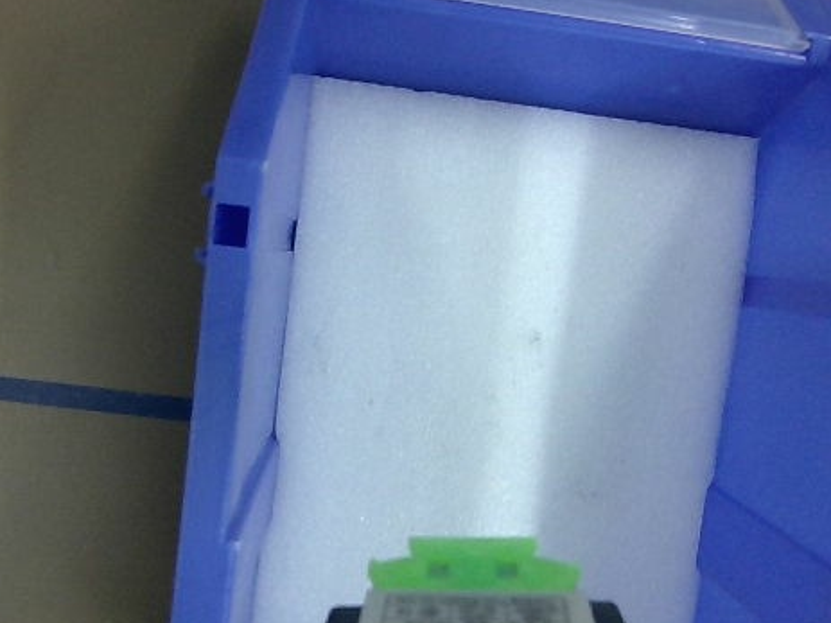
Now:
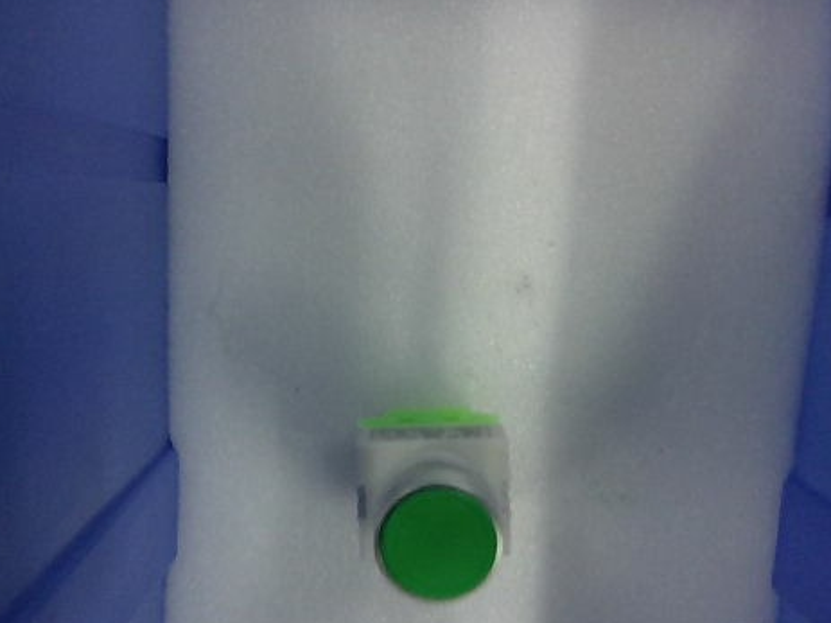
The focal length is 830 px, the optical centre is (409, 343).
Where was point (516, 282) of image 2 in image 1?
[529, 336]
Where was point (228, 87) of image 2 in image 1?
[343, 189]
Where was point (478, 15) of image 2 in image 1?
[516, 154]
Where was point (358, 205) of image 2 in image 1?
[424, 275]
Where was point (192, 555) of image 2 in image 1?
[284, 519]
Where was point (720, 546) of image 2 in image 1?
[661, 533]
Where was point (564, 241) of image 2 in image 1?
[564, 310]
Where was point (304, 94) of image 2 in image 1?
[394, 197]
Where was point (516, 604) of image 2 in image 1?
hidden
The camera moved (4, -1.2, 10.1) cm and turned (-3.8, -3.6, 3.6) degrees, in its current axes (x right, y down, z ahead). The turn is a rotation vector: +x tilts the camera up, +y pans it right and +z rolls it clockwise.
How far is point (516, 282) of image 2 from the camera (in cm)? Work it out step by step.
In image 1: (529, 336)
Lens distortion: small
Without the rotation = (529, 336) rotated by (3.8, 3.6, -3.6) degrees = (581, 271)
Parallax in x = 581 − 516 = 65 px
Pixels from centre = 581 − 409 = 172 px
Depth = (focal length × move right − pixels from centre × move ahead) / parallax = (830 × 4 − 172 × 10.1) / 65 = (3320 − 1737.2) / 65 = 1582.8 / 65 = 24.4 cm
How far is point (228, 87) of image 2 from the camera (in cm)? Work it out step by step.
In image 1: (343, 189)
Lens distortion: small
Without the rotation = (343, 189) rotated by (3.8, 3.6, -3.6) degrees = (383, 135)
Parallax in x = 383 − 228 = 155 px
Pixels from centre = 383 − 409 = -26 px
Depth = (focal length × move right − pixels from centre × move ahead) / parallax = (830 × 4 − (-26) × 10.1) / 155 = (3320 − (-262.6)) / 155 = 3582.6 / 155 = 23.1 cm
